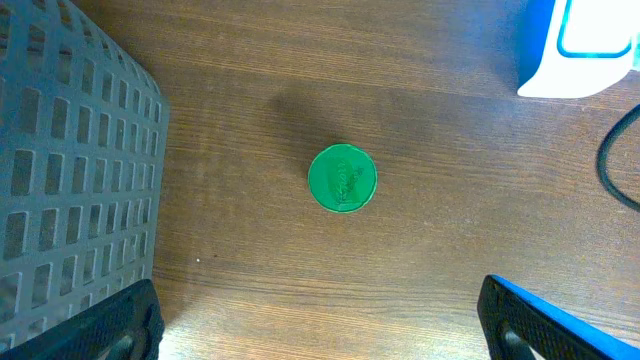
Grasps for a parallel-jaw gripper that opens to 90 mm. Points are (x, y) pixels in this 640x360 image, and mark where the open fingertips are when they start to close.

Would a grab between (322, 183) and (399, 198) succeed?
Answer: No

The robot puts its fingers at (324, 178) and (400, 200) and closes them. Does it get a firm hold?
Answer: No

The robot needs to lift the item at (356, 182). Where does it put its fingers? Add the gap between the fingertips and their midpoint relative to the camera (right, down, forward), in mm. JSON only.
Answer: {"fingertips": [[312, 150], [370, 209]], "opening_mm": 86, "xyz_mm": [21, -1, 340]}

